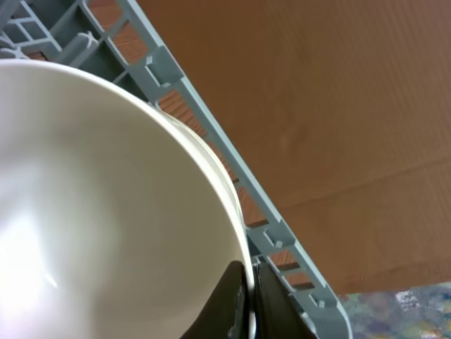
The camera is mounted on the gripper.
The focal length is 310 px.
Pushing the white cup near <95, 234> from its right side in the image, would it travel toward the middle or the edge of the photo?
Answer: the edge
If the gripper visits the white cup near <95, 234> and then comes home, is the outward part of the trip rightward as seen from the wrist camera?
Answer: no
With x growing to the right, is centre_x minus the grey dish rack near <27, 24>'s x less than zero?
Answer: no
